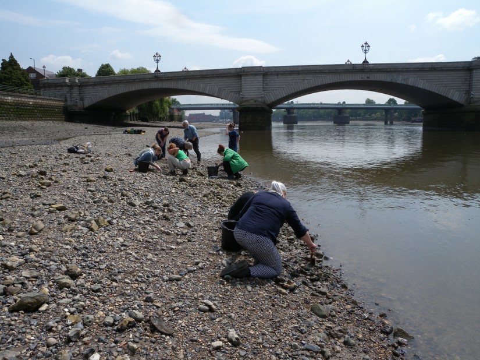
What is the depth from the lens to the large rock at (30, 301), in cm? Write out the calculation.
Opposite edges: (9, 307), (47, 300)
Actual size across the view ≈ 35.3 cm
Size in pixels = √((47 − 9)² + (307 − 300)²) = 39 px
Focal length ≈ 390 px
Depth = focal length × actual size ÷ size in pixels = 390 × 35.3 ÷ 39 = 353.0 cm
